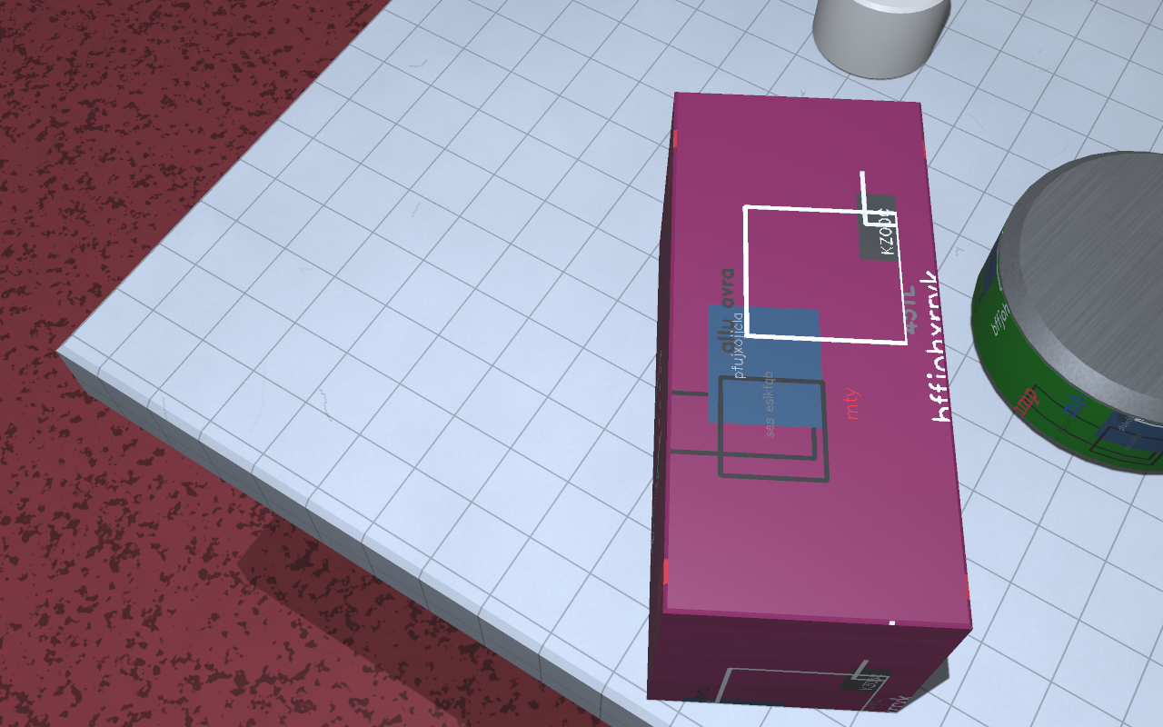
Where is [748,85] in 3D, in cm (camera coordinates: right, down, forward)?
(5.3, -8.8, 40.1)

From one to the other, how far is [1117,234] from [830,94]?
105 millimetres

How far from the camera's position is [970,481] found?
1.100ft

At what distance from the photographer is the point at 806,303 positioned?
281 mm

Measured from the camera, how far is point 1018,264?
12.87 inches

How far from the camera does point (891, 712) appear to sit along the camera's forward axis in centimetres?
30.6

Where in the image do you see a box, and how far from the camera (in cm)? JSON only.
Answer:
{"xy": [800, 411], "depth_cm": 26.8}

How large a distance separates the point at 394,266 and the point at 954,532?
183 mm

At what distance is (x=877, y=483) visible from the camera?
0.853 feet

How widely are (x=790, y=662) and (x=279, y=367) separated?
0.164 meters

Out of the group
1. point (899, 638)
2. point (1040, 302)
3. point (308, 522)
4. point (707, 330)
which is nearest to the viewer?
point (899, 638)

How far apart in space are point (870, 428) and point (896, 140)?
7.8cm

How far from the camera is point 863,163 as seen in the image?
11.81 inches

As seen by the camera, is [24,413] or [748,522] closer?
[748,522]

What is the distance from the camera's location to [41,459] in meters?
1.339

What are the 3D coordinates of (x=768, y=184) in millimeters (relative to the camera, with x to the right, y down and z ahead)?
(44, -42, 297)

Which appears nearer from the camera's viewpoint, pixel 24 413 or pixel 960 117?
pixel 960 117

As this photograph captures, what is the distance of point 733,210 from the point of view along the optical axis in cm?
29.3
